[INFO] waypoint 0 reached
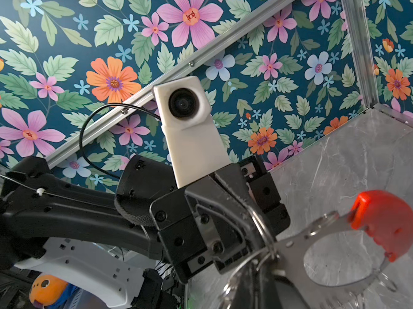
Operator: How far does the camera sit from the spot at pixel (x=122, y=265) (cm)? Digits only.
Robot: 45.7
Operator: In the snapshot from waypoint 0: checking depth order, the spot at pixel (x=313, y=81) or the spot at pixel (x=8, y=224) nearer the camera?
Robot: spot at pixel (x=8, y=224)
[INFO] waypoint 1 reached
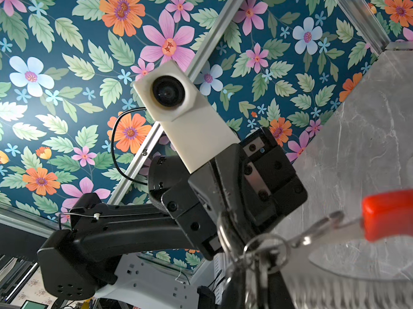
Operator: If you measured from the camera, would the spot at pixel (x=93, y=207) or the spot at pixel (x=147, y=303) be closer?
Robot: spot at pixel (x=93, y=207)
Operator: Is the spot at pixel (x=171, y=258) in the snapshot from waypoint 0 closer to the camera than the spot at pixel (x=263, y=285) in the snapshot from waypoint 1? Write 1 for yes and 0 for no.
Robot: 0
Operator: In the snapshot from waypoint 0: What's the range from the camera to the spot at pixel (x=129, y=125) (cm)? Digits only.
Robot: 66.3
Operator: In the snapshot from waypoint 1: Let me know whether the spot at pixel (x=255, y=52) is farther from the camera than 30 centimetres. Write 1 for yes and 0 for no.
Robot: 1
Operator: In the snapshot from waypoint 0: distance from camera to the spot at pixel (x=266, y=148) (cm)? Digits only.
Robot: 70.6
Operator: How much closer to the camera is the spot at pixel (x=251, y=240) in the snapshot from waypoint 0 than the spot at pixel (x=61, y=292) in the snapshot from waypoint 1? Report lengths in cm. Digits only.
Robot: 24.9
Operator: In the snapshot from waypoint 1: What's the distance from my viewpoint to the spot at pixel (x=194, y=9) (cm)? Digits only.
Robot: 53.9
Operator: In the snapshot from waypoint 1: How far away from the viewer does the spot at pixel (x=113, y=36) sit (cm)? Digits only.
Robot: 57.6
